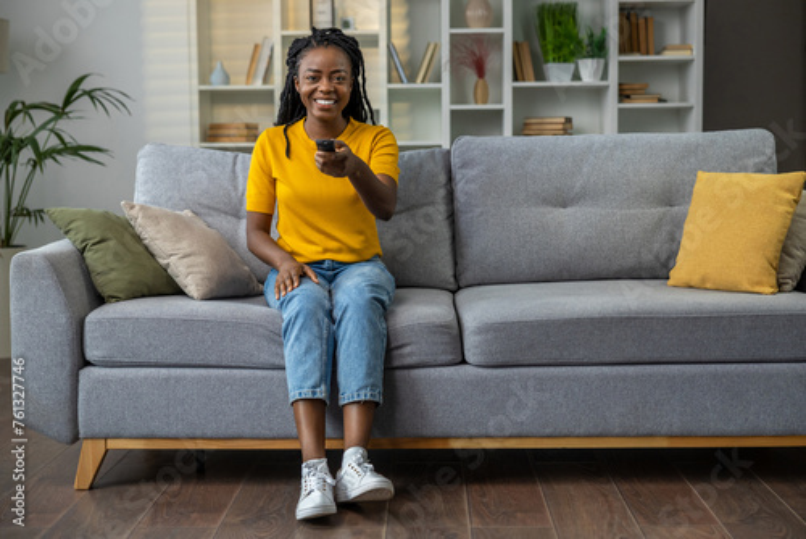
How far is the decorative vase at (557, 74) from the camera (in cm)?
466.4
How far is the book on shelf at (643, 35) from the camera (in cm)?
469.1
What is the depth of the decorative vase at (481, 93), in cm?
474.2
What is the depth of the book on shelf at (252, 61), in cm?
469.9
